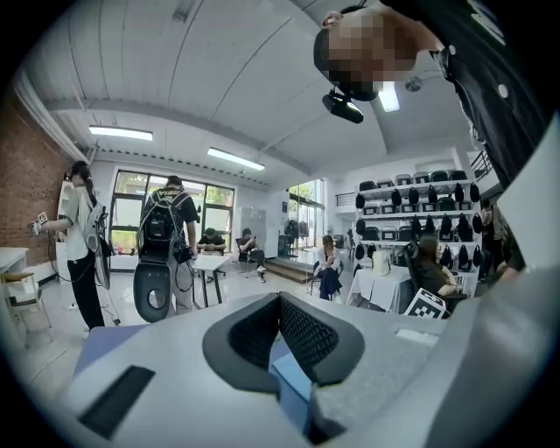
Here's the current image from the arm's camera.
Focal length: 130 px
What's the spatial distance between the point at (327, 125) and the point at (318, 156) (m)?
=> Approximately 0.96 metres.
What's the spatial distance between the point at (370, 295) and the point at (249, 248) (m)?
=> Approximately 2.63 metres.
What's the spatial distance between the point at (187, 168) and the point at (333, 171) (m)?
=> Approximately 3.83 metres.
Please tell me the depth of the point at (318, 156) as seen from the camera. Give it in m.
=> Approximately 2.76 metres.
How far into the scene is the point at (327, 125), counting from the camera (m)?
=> Approximately 1.81 metres.
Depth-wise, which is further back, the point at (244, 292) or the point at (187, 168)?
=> The point at (187, 168).
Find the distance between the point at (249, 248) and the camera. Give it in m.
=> Approximately 3.20 metres.
